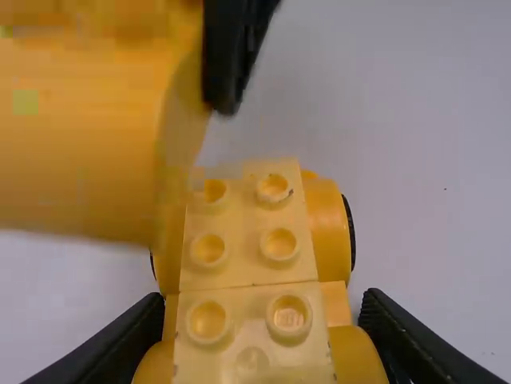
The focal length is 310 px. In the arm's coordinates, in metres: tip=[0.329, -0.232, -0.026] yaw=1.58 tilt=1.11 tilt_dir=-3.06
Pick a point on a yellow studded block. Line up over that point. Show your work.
Yellow studded block: at (247, 335)
Spot straight below the gripper: (263, 308)
Gap right in the picture: about 0.002 m
Gap up in the picture: about -0.015 m
Picture right, in the arm's axes = (cos(yaw), sin(yaw)) = (cos(1.58), sin(1.58)) = (-0.009, 1.000)
Picture up, in the arm's axes = (-sin(yaw), cos(yaw)) = (-1.000, -0.009)
Move = gap right * picture right + gap up * picture up = 0.002 * (-0.009, 1.000) + (-0.015) * (-1.000, -0.009) = (0.015, 0.002) m
Target = tip + move = (0.329, -0.232) + (0.015, 0.002) = (0.344, -0.230) m
Distance to move = sqrt(0.015^2 + 0.002^2) = 0.015 m
Lined up already (within 0.02 m)? 0.015 < 0.02, so yes
